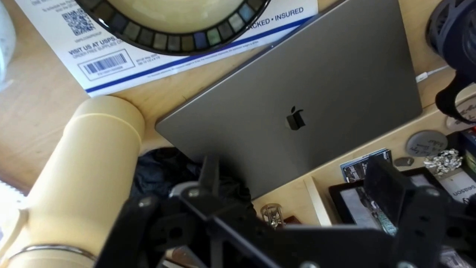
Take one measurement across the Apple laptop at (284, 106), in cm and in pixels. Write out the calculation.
True size: about 34.8 cm
Opposite edges: (188, 155), (407, 44)
Apparent size = sqrt((407 - 188)^2 + (155 - 44)^2) = 246 px
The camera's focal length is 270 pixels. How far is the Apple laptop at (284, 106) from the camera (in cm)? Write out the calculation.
Depth = focal length * true size / apparent size = 270 * 34.8 / 246 = 38.2 cm
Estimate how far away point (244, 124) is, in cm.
40.6
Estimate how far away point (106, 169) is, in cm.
27.5
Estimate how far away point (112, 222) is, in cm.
24.6
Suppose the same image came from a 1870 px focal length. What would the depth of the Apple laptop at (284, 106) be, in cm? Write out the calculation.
Depth = focal length * true size / apparent size = 1870 * 34.8 / 246 = 264.5 cm
